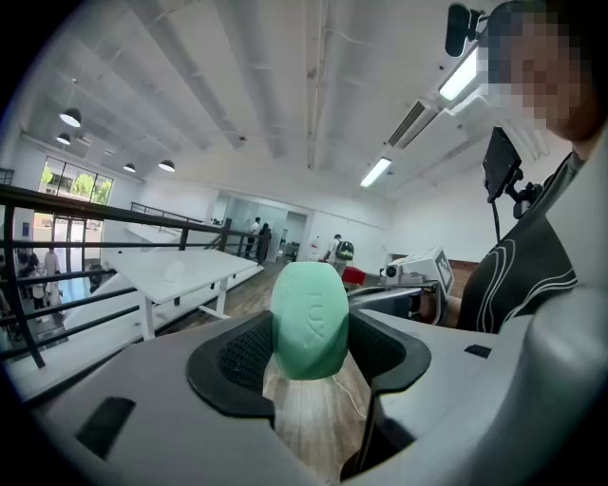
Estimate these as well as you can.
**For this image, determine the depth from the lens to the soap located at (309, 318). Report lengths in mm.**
Around 76 millimetres

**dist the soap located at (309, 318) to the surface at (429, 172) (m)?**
Around 4.033 metres

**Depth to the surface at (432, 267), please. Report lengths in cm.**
Around 16.4 centimetres

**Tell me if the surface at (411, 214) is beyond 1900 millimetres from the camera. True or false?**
True

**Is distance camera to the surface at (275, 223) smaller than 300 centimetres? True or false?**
False

